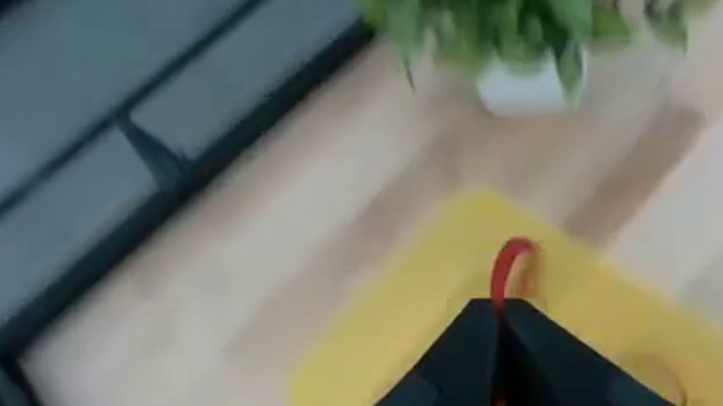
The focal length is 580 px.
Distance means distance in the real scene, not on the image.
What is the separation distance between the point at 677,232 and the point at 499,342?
0.808 feet

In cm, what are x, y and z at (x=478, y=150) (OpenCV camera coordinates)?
(7.2, -3.2, 35.3)

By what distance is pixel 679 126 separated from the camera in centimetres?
31.8

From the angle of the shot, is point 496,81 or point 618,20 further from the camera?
point 496,81

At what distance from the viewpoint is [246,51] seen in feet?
6.17

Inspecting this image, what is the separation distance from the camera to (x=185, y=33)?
206.7 cm

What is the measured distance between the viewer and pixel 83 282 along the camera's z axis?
37.9 centimetres

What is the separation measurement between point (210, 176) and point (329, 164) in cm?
7.9

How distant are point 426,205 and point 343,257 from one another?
57mm

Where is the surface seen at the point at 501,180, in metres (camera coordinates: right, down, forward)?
(0.083, -0.013, 0.336)

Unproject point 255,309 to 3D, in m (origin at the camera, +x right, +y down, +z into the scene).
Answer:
(-0.059, 0.061, 0.343)

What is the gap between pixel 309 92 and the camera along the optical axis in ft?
1.39

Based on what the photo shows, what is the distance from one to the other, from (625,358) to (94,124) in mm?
1965

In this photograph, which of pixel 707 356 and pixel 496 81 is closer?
pixel 707 356

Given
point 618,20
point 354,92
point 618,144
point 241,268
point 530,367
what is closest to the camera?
point 530,367

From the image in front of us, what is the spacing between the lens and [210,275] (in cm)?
36.6

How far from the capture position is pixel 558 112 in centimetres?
34.9

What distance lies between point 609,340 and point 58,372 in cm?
31.1

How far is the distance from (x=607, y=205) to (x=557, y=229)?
0.102 feet

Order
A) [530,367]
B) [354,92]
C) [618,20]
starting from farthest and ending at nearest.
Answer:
[354,92] → [618,20] → [530,367]

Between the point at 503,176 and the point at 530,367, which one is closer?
the point at 530,367

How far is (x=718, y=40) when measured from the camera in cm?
34.0

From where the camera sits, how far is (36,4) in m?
2.47
